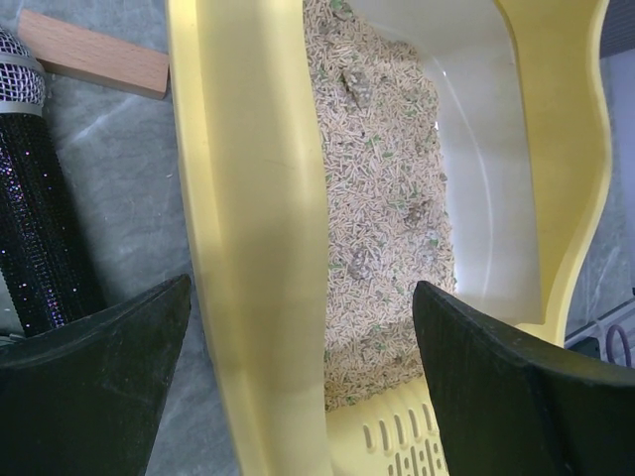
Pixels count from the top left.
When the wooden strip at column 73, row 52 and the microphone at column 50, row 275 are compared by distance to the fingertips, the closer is the microphone.
